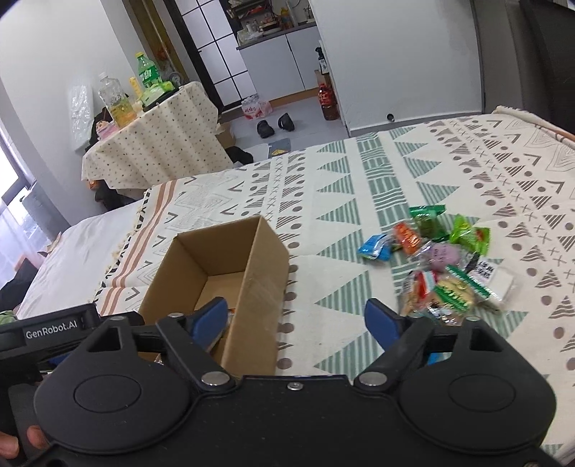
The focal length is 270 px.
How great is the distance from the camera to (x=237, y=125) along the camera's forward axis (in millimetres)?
2468

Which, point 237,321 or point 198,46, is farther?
point 198,46

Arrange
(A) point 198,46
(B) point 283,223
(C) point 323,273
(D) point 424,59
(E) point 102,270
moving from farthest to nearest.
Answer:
(A) point 198,46 → (D) point 424,59 → (E) point 102,270 → (B) point 283,223 → (C) point 323,273

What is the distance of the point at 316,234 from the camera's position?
416mm

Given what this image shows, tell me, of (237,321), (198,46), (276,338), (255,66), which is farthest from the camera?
(198,46)

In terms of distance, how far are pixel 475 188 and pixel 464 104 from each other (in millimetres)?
1381

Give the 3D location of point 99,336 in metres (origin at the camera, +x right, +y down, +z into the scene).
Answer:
(-0.066, 0.034, 0.067)

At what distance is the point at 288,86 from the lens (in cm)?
239.2

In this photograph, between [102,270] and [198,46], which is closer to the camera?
[102,270]

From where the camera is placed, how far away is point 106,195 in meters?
1.188

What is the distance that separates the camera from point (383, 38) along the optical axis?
3.628 ft

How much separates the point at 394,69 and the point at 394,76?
0.133ft

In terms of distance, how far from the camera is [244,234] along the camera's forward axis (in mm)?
344

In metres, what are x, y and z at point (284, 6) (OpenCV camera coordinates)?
(-0.115, -2.459, 2.085)

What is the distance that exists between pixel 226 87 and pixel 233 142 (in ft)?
4.509

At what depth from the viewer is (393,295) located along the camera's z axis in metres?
0.298

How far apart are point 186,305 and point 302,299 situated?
0.554 ft

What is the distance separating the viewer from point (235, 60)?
259.0 cm

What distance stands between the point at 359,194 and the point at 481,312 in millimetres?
289

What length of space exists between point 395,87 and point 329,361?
154.4 centimetres

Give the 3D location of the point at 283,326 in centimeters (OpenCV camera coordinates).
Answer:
(-1.4, 11.0, 31.5)

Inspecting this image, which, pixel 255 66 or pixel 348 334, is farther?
pixel 255 66

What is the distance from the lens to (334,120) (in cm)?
182.3
